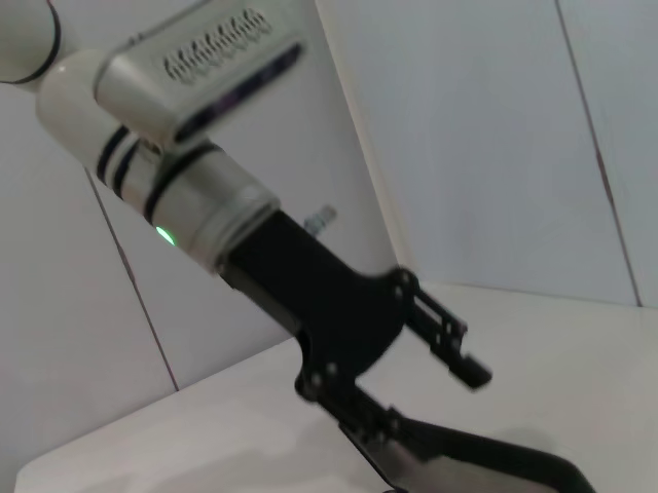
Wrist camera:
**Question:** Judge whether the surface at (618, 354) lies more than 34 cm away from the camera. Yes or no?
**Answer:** Yes

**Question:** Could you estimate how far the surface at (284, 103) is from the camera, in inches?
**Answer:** 33.9 in

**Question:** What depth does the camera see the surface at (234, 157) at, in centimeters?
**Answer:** 83.7 cm

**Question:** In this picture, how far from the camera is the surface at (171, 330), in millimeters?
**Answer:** 816 mm

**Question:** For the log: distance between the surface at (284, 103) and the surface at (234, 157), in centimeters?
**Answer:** 10.4 cm

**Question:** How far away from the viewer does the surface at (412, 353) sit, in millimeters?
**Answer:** 685 mm

